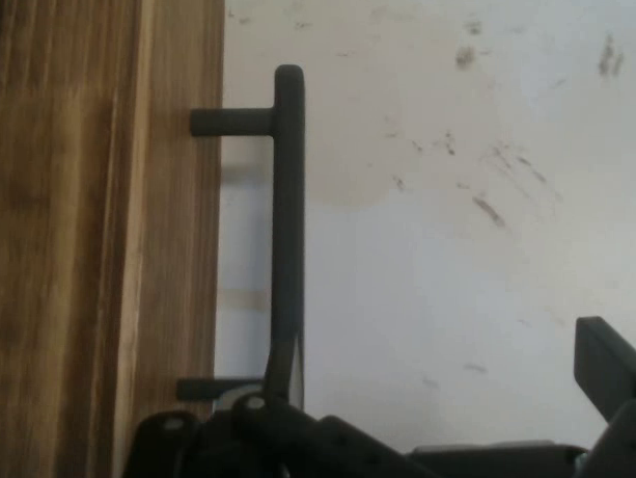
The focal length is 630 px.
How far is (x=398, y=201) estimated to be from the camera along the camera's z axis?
35.8cm

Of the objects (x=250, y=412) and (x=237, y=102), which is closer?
(x=250, y=412)

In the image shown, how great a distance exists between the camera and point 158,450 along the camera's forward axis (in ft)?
0.368

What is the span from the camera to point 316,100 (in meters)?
0.376

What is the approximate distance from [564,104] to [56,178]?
0.274 meters

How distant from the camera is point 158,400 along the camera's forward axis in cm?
25.5

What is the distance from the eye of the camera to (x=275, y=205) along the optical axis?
30.2 centimetres

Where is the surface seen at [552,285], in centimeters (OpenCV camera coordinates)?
(12.6, 2.5, 33.8)

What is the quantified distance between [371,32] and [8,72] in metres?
0.214

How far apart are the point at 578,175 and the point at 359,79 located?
0.447ft

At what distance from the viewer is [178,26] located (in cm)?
29.9

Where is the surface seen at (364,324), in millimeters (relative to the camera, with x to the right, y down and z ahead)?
(26, 47, 345)

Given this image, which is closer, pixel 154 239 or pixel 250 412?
pixel 250 412

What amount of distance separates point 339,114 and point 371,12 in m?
0.067

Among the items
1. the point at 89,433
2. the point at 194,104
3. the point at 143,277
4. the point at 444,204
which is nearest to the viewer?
the point at 89,433

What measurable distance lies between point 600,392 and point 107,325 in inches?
6.29

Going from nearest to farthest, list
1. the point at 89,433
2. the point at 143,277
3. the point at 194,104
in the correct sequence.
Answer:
the point at 89,433, the point at 143,277, the point at 194,104

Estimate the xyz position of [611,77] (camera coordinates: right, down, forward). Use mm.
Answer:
(167, -92, 359)

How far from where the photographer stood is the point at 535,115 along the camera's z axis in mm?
359

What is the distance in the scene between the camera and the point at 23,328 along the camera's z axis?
0.218 metres

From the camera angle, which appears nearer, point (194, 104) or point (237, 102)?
point (194, 104)

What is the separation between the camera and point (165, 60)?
278 mm

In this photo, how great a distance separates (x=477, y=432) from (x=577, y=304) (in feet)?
0.282
